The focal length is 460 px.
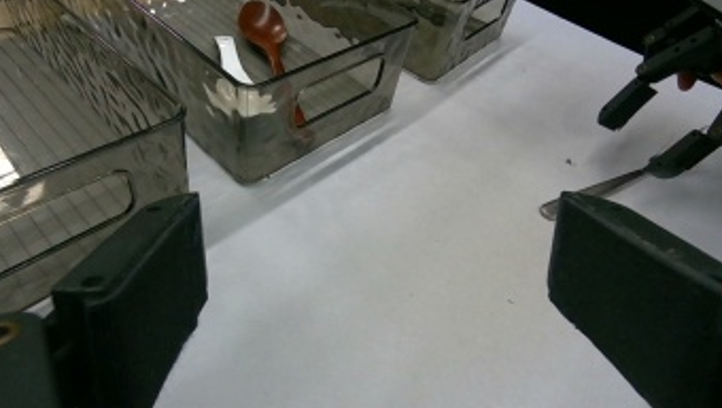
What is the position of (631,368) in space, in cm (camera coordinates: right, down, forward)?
(4.3, 2.6, 7.7)

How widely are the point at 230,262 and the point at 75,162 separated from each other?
0.097 m

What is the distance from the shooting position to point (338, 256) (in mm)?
268

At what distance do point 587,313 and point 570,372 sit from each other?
0.616 feet

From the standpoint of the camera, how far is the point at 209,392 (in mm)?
205

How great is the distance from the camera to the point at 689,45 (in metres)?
0.315

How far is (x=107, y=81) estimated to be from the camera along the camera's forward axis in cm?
26.4

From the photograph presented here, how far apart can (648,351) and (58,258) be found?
8.87 inches

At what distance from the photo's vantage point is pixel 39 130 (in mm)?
285

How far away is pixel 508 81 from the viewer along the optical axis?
43.6 cm

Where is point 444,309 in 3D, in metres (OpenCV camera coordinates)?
(0.046, 0.058, 0.258)

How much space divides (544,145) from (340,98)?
0.556ft

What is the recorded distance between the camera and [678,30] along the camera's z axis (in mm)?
323

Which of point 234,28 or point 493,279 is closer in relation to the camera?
point 493,279

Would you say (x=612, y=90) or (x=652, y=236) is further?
(x=612, y=90)

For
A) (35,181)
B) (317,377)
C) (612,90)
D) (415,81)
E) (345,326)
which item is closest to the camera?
(35,181)

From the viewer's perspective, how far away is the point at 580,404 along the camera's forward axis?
0.237m

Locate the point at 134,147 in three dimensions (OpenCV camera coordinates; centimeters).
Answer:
(-10.0, -2.5, 19.8)

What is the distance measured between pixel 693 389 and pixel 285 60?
0.371m

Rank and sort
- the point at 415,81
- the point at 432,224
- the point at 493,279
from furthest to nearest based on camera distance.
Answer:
the point at 415,81
the point at 432,224
the point at 493,279

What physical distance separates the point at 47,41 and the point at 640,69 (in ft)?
1.392

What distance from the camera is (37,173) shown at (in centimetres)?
17.1

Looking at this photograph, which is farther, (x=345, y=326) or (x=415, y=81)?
(x=415, y=81)
